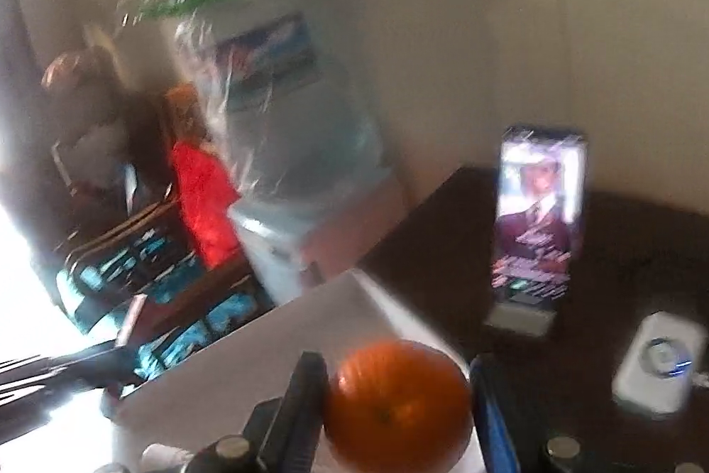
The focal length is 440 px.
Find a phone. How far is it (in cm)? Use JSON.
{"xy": [537, 235], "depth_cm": 37.4}
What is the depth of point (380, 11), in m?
0.643
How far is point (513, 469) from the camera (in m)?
0.077
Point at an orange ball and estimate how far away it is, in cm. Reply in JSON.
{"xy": [399, 405], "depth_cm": 10.0}
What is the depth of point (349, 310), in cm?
45.2
